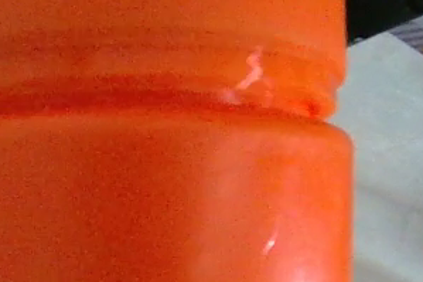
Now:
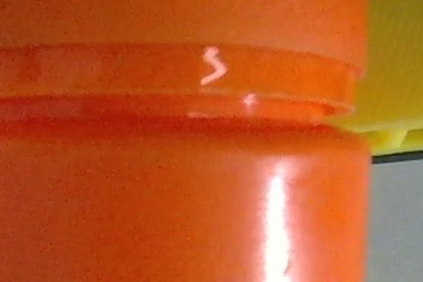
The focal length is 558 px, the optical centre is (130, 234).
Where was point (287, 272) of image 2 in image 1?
moved
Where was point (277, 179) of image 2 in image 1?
moved
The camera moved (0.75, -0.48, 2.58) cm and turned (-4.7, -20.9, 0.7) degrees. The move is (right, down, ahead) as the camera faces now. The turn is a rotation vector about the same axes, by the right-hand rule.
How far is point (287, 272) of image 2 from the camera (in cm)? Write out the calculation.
Same point in image 1: it moved, so can't triangulate
Estimated depth ≈ 5.3 cm
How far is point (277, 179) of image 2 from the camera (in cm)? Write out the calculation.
Same point in image 1: it moved, so can't triangulate
Estimated depth ≈ 5.1 cm
